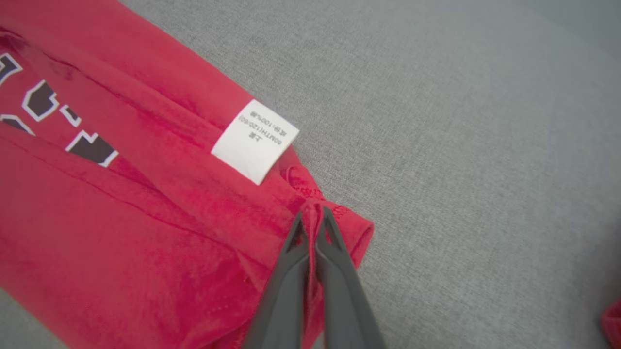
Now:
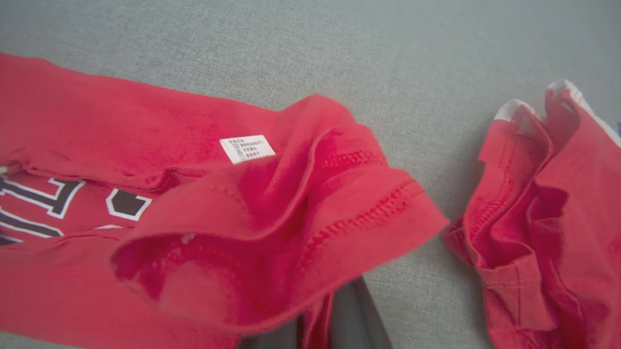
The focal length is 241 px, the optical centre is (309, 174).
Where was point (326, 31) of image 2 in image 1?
[483, 60]
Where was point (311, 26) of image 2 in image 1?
[468, 51]
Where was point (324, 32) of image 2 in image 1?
[480, 60]
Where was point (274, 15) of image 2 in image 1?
[431, 31]
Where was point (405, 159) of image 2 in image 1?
[567, 219]
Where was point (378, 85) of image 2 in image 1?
[537, 129]
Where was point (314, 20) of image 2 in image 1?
[470, 45]
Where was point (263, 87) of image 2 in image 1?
[419, 98]
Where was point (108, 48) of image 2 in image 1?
[264, 20]
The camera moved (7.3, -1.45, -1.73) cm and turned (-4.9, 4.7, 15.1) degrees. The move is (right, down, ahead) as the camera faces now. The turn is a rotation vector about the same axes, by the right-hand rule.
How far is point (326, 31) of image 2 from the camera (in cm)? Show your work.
In image 1: (483, 60)
Lens distortion: small
With the camera's turn undone = (483, 60) rotated by (4.9, -4.7, -15.1) degrees = (425, 0)
Parallax in x = 425 - 326 = 99 px
Pixels from centre = 425 - 309 = 116 px
Depth = (focal length * move right - pixels from centre * move ahead) / parallax = (241 * 7.3 - 116 * (-1.73)) / 99 = (1759.3 - (-200.68)) / 99 = 1959.98 / 99 = 19.8 cm
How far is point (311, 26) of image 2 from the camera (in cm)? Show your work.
In image 1: (468, 51)
Lens distortion: small
With the camera's turn undone = (468, 51) rotated by (4.9, -4.7, -15.1) degrees = (409, -6)
Parallax in x = 409 - 311 = 98 px
Pixels from centre = 409 - 309 = 100 px
Depth = (focal length * move right - pixels from centre * move ahead) / parallax = (241 * 7.3 - 100 * (-1.73)) / 98 = (1759.3 - (-173)) / 98 = 1932.3 / 98 = 19.7 cm
